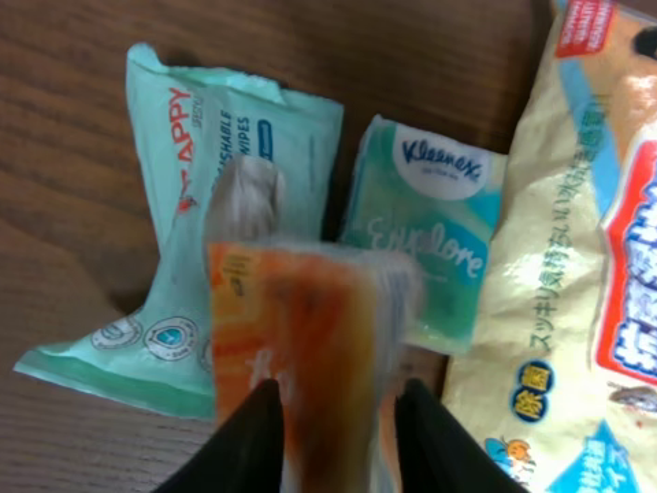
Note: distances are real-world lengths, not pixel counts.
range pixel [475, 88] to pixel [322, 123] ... 80 mm
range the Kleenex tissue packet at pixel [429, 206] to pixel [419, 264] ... 20 mm
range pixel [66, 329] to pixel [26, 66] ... 98 mm
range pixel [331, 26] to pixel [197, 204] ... 101 mm
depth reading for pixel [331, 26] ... 186 mm
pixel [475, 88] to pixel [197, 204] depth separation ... 55 mm
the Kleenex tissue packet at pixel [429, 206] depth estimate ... 151 mm
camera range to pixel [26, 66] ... 164 mm
